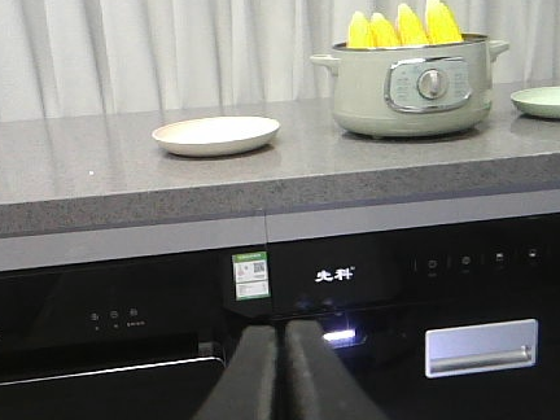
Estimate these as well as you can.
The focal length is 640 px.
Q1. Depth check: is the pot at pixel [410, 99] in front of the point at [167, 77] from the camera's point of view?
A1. Yep

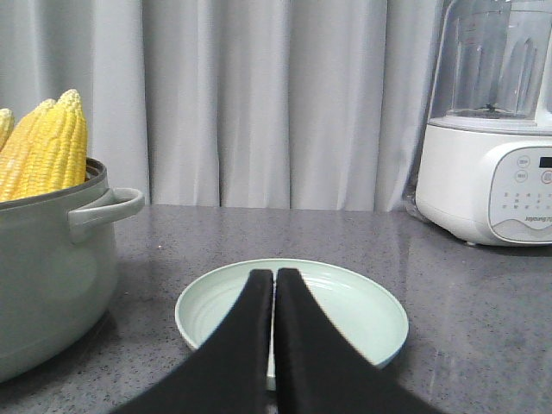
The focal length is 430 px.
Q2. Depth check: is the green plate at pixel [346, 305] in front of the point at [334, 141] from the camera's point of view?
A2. Yep

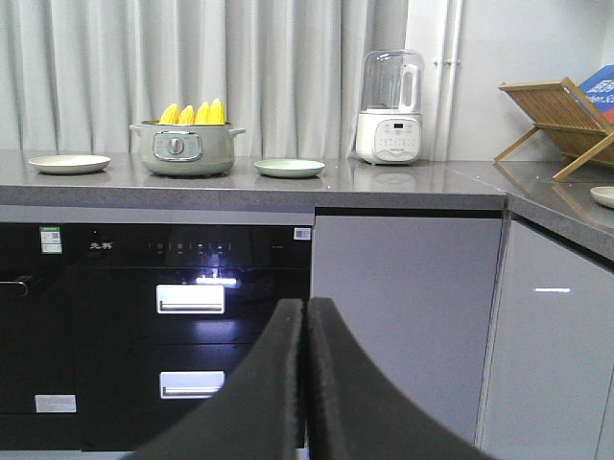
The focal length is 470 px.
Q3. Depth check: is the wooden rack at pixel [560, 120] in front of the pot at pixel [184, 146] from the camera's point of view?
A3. Nope

